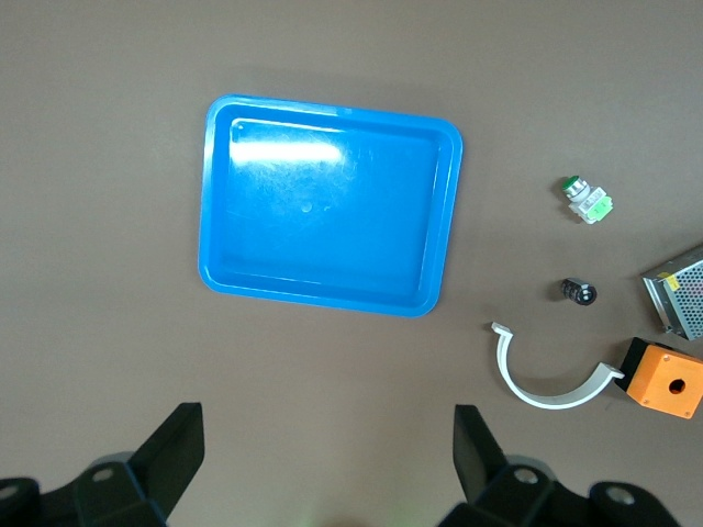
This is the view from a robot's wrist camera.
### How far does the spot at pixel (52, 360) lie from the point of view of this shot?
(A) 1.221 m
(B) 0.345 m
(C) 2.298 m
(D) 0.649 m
D

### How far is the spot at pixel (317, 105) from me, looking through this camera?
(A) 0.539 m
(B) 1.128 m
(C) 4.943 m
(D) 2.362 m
A

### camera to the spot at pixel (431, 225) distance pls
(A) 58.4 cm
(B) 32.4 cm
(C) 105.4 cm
A

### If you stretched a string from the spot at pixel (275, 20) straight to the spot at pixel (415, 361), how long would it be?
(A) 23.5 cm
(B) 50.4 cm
B

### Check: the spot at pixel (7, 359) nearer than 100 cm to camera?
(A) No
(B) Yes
B

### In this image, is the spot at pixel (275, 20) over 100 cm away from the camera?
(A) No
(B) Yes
A

